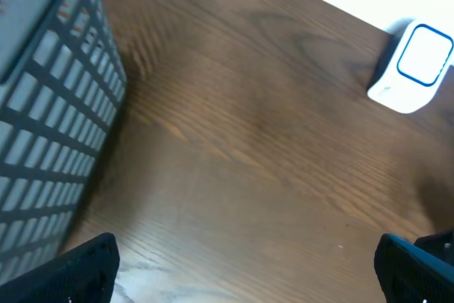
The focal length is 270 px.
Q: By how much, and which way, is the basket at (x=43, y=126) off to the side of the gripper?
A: 6.4 in to the left or so.
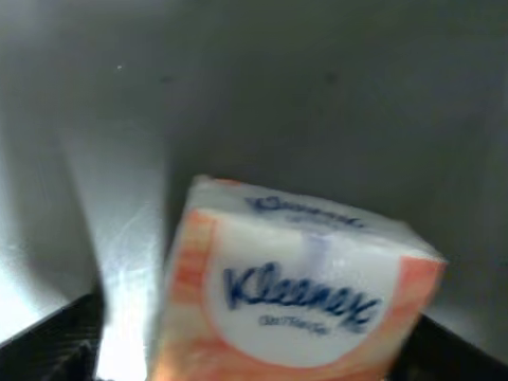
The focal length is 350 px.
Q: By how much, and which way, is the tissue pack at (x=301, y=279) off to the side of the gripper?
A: 0.5 in to the right or so.
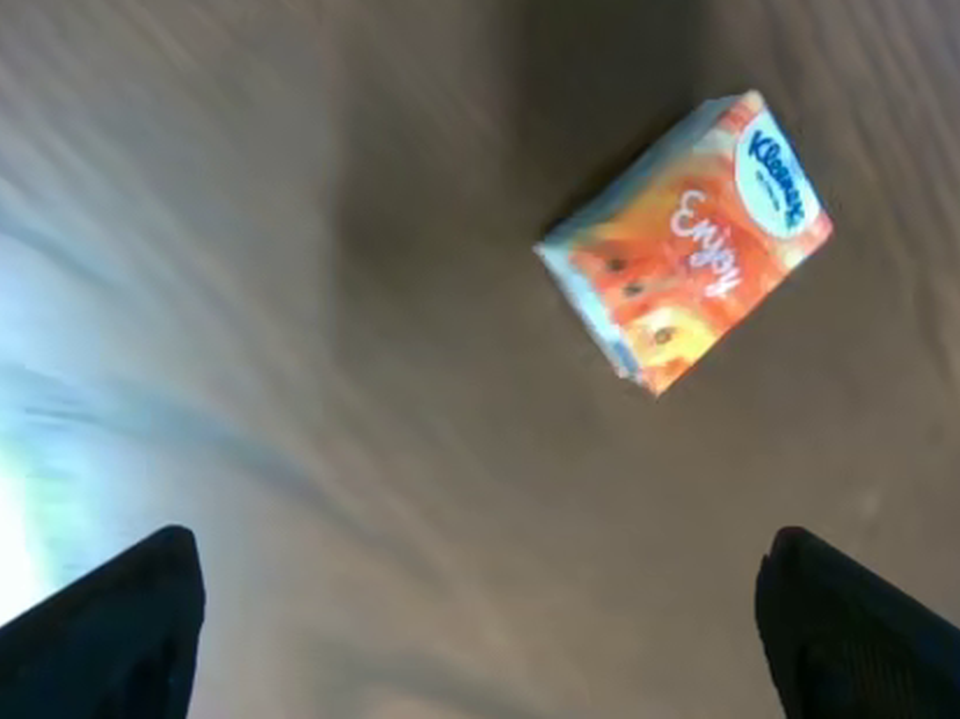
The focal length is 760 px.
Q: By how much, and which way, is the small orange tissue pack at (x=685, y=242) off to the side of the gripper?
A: 2.2 in to the right or so.
